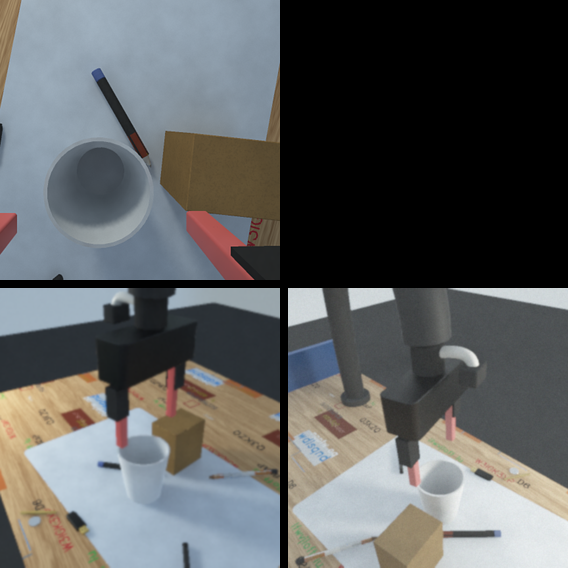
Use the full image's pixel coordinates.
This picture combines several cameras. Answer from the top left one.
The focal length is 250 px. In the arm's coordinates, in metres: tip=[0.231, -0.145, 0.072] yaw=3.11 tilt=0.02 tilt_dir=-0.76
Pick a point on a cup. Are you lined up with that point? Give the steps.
Cup: pixel (98, 192)
Spot straight below the gripper: (103, 177)
Error right in the image ≈ -0.006 m
Error up in the image ≈ -0.017 m
Image right, in the arm's axes = (cos(yaw), sin(yaw)) = (cos(3.11), sin(3.11)) = (-1.000, 0.032)
Image up, in the arm's axes = (-sin(yaw), cos(yaw)) = (-0.032, -1.000)
Move = error right * image right + error up * image up = -0.006 * (-1.000, 0.032) + (-0.017) * (-0.032, -1.000) = (0.007, 0.017) m
Goal = tip + move = (0.231, -0.145) + (0.007, 0.017) = (0.238, -0.128) m
Distance to move = sqrt(0.007^2 + 0.017^2) = 0.018 m
Lined up (within 0.02 m)? 0.018 < 0.02, so yes
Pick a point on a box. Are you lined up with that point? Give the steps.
Box: pixel (229, 175)
Spot straight below the gripper: (103, 177)
Error right in the image ≈ 0.101 m
Error up in the image ≈ 0.021 m
Image right, in the arm's axes = (cos(yaw), sin(yaw)) = (cos(3.11), sin(3.11)) = (-1.000, 0.032)
Image up, in the arm's axes = (-sin(yaw), cos(yaw)) = (-0.032, -1.000)
Move = error right * image right + error up * image up = 0.101 * (-1.000, 0.032) + 0.021 * (-0.032, -1.000) = (-0.102, -0.018) m
Goal = tip + move = (0.231, -0.145) + (-0.102, -0.018) = (0.129, -0.163) m
Distance to move = sqrt((-0.102)^2 + (-0.018)^2) = 0.104 m
Lined up (within 0.02 m)? 0.104 >= 0.02, so no
